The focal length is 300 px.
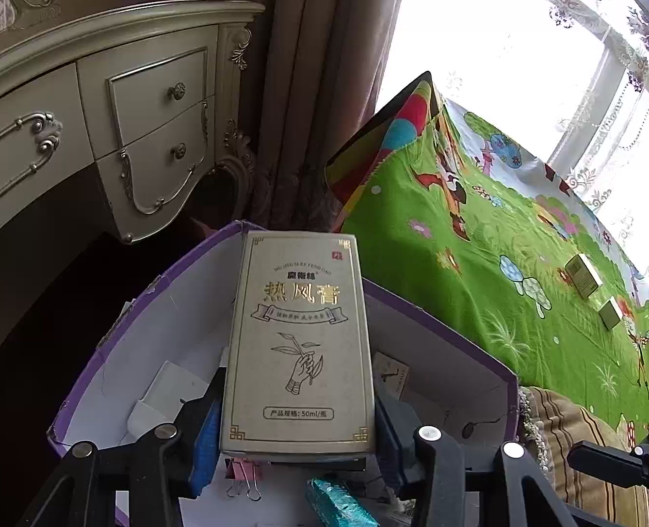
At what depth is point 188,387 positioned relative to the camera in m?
0.250

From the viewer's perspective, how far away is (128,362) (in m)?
0.188

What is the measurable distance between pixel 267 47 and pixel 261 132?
198mm

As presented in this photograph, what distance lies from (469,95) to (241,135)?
575mm

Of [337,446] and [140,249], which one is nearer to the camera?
[337,446]

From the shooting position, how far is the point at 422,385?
289 mm

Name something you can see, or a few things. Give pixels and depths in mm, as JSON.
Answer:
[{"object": "cream dresser", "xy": [58, 154], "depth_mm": 236}, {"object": "teal packet", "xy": [339, 508], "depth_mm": 175}, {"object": "open purple-rimmed storage box", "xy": [438, 348], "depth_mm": 248}]

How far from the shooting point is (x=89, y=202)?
359 mm

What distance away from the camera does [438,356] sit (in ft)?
0.830

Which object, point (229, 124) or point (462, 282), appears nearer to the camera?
point (462, 282)

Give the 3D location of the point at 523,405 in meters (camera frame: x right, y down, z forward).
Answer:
(0.183, 0.119, 0.203)

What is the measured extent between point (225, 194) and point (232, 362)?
2.706ft

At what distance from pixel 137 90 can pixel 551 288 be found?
24.72 inches

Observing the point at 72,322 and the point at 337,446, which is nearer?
the point at 337,446

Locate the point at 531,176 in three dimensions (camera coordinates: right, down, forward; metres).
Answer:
(0.512, -0.227, 0.585)

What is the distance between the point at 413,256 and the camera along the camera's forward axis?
25.4cm

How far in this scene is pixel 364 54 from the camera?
0.465 metres

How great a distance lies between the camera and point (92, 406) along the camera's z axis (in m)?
0.150
